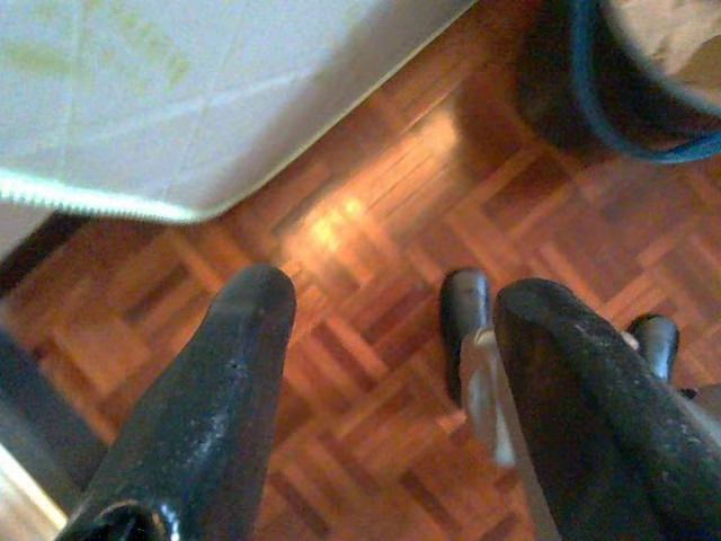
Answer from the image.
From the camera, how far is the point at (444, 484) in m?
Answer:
0.674
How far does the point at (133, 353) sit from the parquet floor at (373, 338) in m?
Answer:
0.370
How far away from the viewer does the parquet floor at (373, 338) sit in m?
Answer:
0.667
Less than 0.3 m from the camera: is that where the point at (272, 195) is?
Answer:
No.
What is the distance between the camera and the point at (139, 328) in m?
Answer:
0.699
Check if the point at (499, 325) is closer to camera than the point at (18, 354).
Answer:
Yes.
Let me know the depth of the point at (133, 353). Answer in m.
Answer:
0.704
